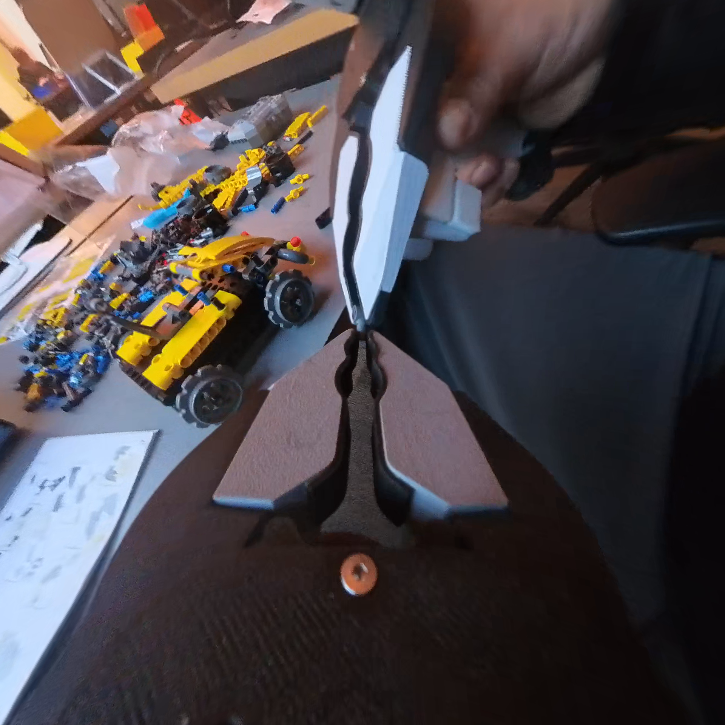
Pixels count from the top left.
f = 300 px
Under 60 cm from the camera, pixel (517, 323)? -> yes
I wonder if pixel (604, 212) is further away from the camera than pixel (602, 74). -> yes
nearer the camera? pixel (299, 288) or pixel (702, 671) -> pixel (702, 671)
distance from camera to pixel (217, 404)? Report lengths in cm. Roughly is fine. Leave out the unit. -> 18
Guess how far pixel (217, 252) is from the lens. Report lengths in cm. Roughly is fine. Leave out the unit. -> 21
